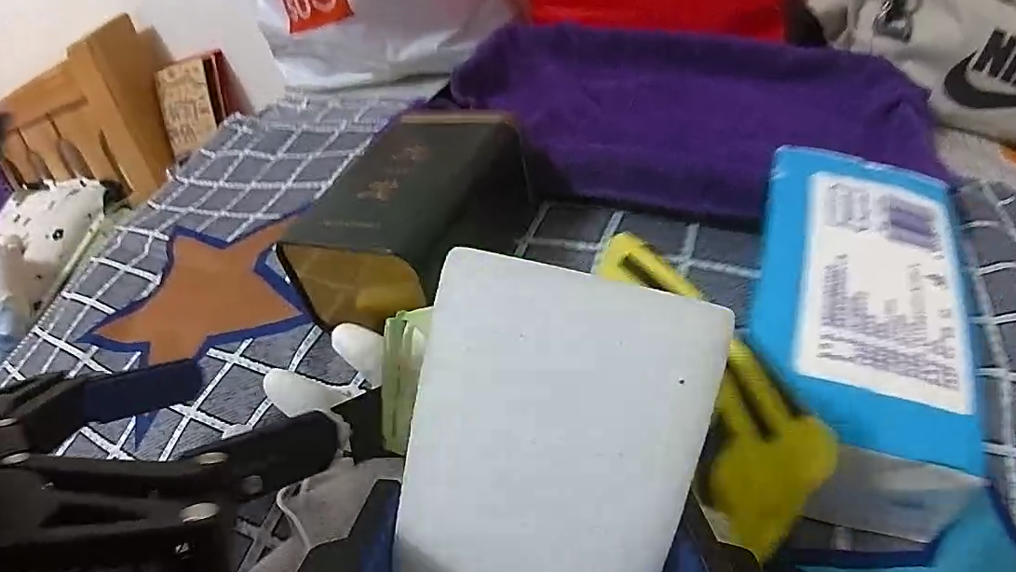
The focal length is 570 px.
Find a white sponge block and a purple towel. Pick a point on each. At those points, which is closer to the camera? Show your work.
White sponge block: pixel (559, 479), depth ~ 9.8 cm
Purple towel: pixel (689, 125), depth ~ 36.3 cm
Comparison: 9.8 < 36.3
Closer to the camera: white sponge block
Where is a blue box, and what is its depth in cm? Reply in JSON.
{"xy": [875, 311], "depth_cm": 17.2}
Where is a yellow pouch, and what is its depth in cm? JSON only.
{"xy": [754, 460], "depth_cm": 13.5}
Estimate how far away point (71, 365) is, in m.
0.29
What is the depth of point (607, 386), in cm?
9.9
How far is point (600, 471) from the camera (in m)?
0.10
